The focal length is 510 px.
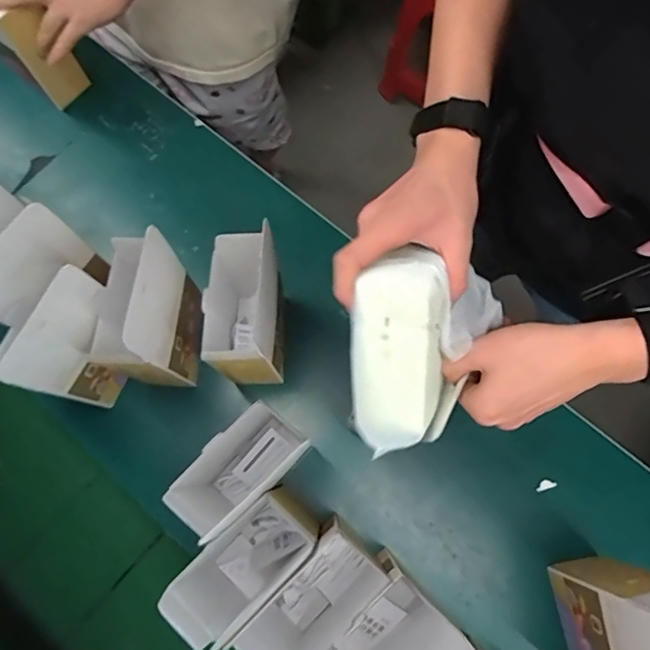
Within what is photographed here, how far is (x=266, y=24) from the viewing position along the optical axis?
78.2 cm

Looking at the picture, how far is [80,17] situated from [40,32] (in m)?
0.061

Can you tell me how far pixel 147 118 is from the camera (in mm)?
770

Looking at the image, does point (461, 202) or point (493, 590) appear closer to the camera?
point (461, 202)

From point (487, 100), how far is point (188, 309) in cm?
39.1

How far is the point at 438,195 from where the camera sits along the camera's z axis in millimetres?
404

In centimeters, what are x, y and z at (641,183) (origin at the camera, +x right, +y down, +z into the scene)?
(21.4, -9.6, 34.5)

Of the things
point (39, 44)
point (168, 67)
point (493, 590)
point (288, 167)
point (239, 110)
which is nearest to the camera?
point (493, 590)

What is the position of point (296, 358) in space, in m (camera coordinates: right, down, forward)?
(-0.039, 0.046, 0.698)

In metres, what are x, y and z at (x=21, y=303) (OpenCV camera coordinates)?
(-0.310, -0.022, 0.522)

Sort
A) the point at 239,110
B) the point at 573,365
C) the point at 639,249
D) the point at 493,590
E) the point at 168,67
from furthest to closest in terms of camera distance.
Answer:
1. the point at 239,110
2. the point at 168,67
3. the point at 493,590
4. the point at 639,249
5. the point at 573,365

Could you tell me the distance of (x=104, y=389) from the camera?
617 mm

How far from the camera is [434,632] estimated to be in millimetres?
479

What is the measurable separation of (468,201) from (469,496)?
0.388 meters

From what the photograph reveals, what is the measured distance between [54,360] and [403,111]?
1408mm

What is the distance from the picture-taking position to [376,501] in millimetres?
632

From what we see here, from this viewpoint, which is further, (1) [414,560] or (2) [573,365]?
(1) [414,560]

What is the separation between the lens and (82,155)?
750 millimetres

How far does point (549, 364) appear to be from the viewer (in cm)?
37.8

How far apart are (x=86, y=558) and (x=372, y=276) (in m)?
0.509

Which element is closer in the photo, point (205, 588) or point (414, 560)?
point (205, 588)

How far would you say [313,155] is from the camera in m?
1.551

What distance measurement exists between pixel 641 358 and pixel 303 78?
1400mm
